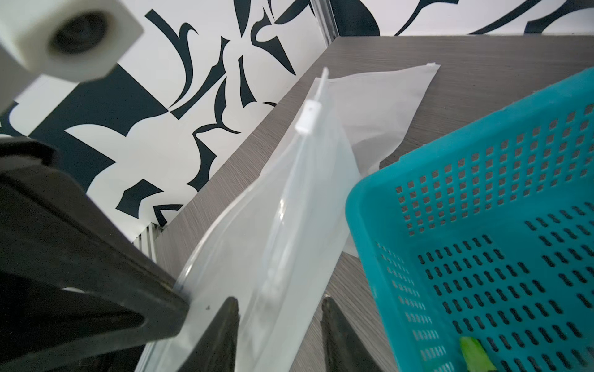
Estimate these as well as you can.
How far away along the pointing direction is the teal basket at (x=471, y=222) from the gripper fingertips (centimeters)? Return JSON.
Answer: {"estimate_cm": 12.0}
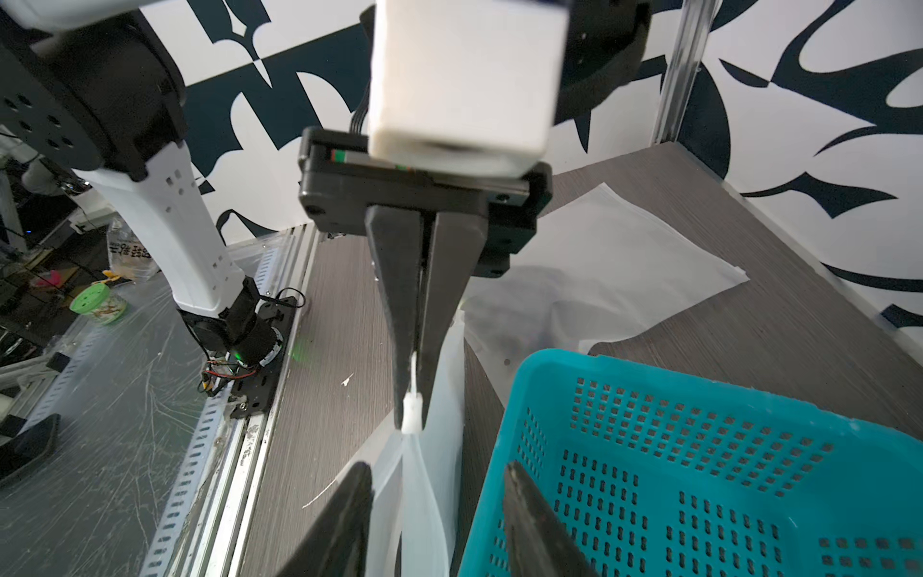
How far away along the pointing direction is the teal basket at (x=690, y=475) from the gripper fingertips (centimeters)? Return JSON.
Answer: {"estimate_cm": 13.1}
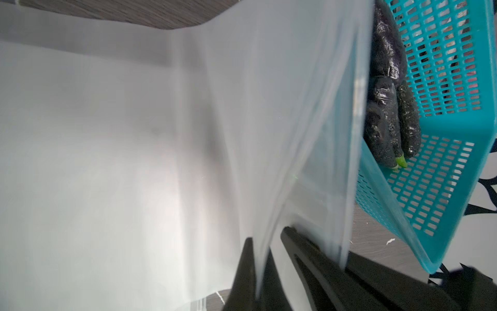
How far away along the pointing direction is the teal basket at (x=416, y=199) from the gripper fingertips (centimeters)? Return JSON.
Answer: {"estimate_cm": 15.2}
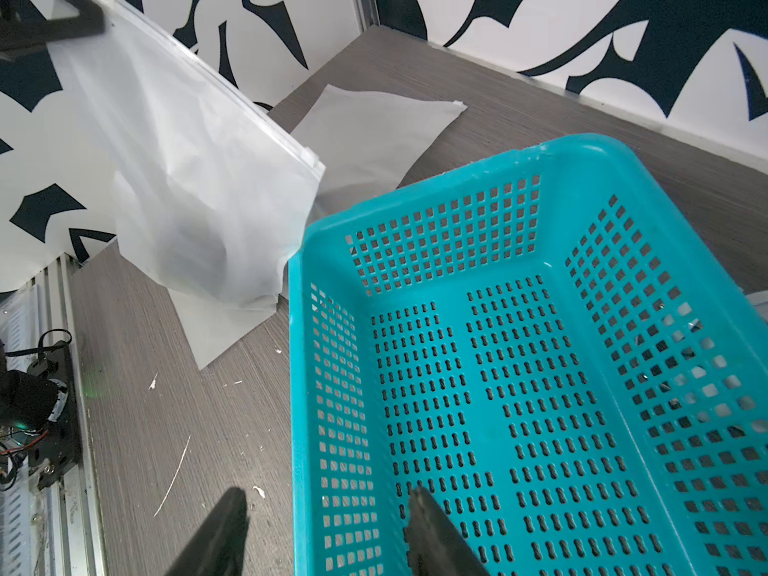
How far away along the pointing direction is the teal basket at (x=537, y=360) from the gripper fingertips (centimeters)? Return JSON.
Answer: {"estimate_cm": 18.5}
